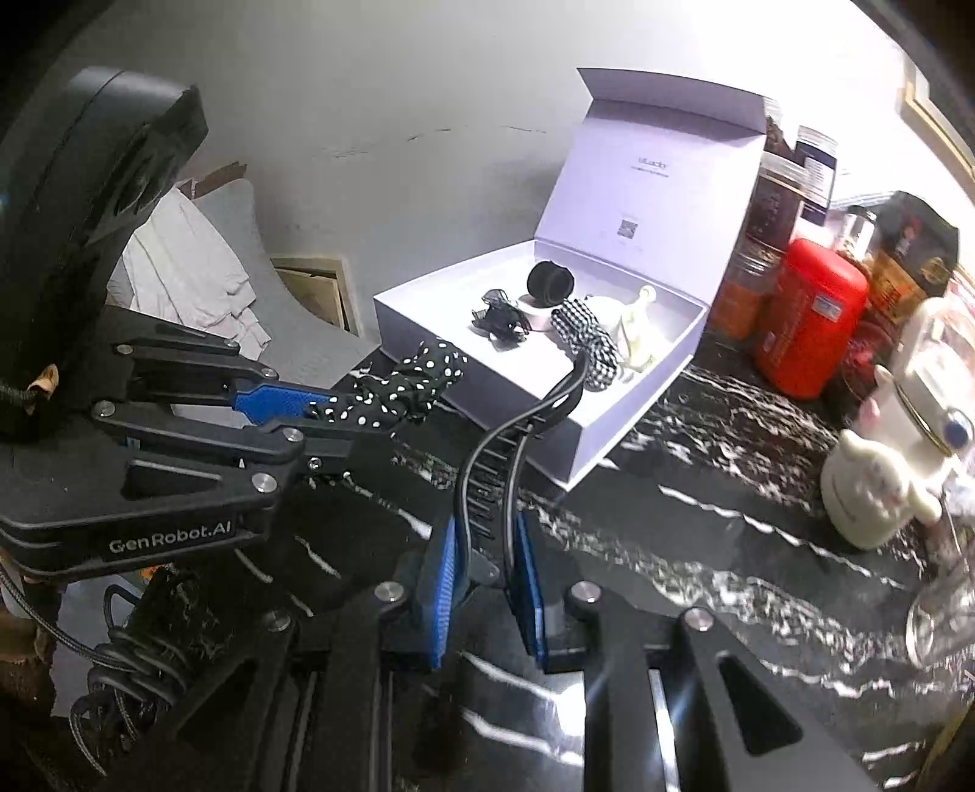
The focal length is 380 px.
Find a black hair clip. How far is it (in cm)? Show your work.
Pixel: (506, 325)
Edge pixels: (487, 334), (515, 306)
Size in the image = √((515 - 487)² + (334 - 306)²) = 40 px
Real size ≈ 3.7 cm
Distance = focal length · real size / size in the image = 380 · 3.7 / 40 = 35.1 cm
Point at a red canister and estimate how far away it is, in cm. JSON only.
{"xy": [790, 356], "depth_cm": 27.4}
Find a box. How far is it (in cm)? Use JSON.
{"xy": [651, 194], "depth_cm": 31.2}
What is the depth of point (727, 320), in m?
0.34
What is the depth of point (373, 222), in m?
0.69
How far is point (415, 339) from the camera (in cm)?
28.5
